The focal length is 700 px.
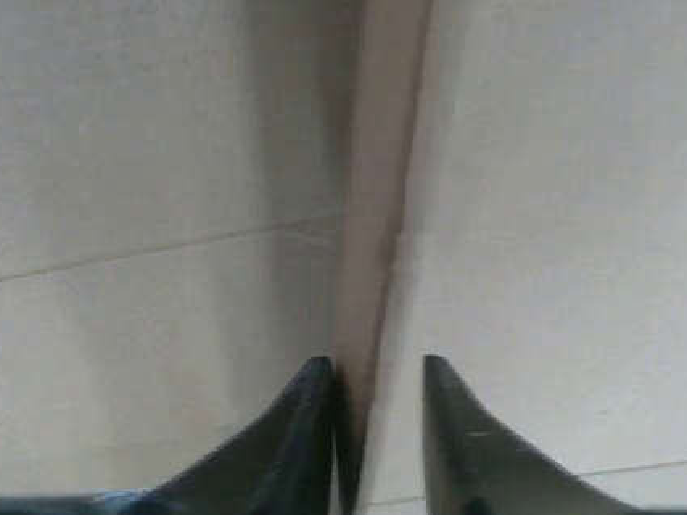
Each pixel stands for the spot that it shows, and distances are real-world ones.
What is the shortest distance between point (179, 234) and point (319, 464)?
0.072 metres

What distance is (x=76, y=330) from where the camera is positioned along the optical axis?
0.179 meters

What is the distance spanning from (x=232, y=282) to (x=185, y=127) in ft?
0.135

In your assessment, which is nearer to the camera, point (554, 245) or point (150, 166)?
point (150, 166)

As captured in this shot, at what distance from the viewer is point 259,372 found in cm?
19.0

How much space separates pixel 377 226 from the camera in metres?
0.163

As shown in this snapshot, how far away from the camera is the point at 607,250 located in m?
0.189

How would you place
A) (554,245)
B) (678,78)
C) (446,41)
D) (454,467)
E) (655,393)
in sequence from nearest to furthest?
(454,467) → (446,41) → (678,78) → (554,245) → (655,393)

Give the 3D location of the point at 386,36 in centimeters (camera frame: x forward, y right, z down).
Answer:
(13.8, 0.9, -4.3)

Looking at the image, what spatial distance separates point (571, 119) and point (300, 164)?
0.209ft

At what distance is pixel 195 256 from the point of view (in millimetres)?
169

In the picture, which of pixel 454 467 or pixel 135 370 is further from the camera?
pixel 135 370

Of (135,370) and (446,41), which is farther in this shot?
(135,370)

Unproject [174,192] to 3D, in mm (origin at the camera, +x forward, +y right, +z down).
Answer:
(159, -37, -14)

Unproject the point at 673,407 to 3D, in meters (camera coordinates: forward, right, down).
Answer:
(0.228, 0.113, 0.051)

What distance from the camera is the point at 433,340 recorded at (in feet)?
0.629

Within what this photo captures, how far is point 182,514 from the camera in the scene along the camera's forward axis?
7.1 centimetres

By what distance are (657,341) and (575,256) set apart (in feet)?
0.159

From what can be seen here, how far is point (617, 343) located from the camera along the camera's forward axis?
20.9cm

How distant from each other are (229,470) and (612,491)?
0.210m

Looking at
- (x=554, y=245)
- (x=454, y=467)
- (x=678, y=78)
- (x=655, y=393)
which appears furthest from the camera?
(x=655, y=393)

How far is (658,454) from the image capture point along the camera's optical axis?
242 millimetres

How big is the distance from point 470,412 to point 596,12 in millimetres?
92
